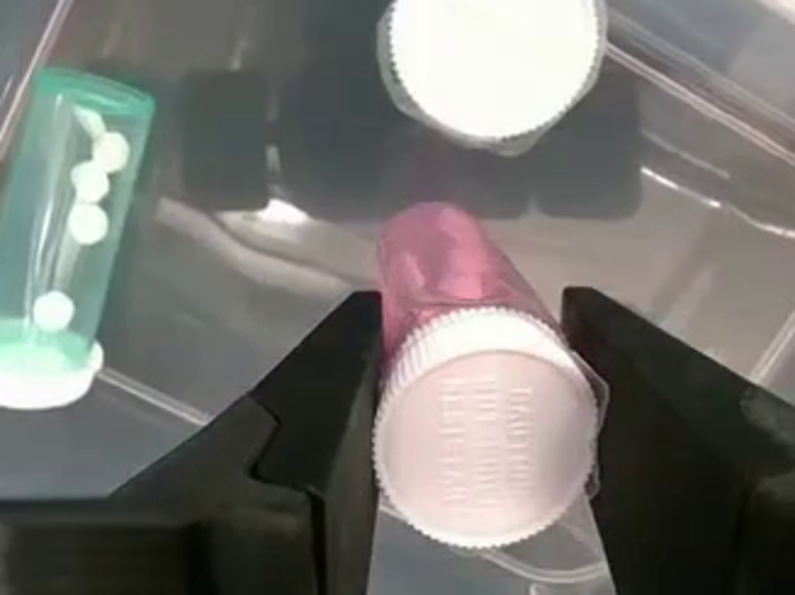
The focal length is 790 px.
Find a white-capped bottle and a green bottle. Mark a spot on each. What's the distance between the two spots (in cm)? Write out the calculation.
White-capped bottle: pixel (494, 32), depth ≈ 9.4 cm
Green bottle: pixel (59, 234), depth ≈ 15.6 cm
Difference across the image ≈ 8.4 cm
Depth difference = 15.6 − 9.4 = 6.2 cm
Straight-line distance = √(difference across the image² + depth difference²) = √(8.4² + 6.2²) = 10.4 cm
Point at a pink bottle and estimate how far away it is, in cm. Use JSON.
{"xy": [465, 382], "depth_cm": 8.1}
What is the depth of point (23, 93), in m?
0.165
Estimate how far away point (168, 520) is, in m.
0.035
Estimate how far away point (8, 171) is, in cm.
16.9
